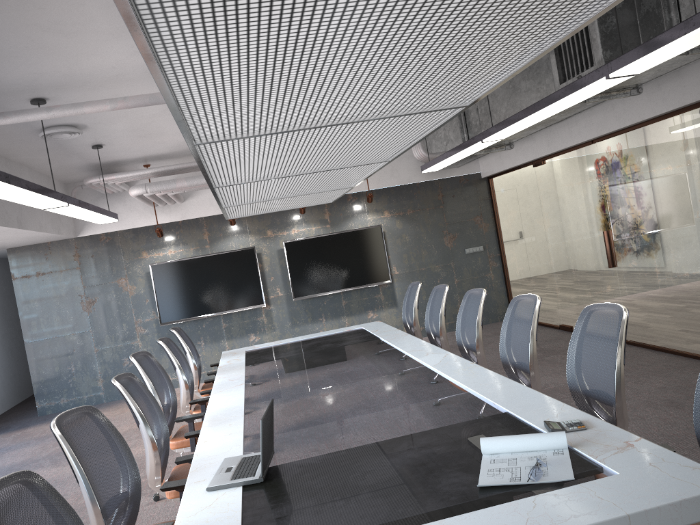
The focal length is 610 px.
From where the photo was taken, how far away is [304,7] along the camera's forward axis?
4.83 ft

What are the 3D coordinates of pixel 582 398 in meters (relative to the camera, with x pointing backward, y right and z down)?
(-3.41, 1.31, 0.76)

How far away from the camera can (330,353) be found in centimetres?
574

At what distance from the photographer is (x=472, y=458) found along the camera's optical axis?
2.57 meters

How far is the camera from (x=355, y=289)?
983cm

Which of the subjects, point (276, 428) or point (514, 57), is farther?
point (276, 428)

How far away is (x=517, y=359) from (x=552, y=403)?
3.61 feet

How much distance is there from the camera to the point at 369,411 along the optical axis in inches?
140

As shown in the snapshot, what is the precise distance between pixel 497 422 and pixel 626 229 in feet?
15.3

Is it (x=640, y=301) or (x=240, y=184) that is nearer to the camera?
(x=240, y=184)

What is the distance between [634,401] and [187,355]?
4.33 m

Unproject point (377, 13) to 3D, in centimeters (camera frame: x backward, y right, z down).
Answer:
(-159, 7, -65)

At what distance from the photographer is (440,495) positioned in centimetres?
227

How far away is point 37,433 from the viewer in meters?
7.94

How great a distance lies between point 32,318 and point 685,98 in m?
8.83

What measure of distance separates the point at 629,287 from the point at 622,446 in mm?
5011

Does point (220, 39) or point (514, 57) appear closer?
point (220, 39)

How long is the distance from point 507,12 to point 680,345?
5619mm

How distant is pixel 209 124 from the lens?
8.15ft

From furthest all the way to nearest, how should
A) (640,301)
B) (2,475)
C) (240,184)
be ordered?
(640,301)
(2,475)
(240,184)

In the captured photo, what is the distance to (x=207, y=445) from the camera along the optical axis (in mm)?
3422

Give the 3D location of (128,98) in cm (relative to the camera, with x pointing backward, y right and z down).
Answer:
(-484, -176, -131)

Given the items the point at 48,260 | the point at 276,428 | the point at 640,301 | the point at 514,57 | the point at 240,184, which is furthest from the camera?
the point at 48,260
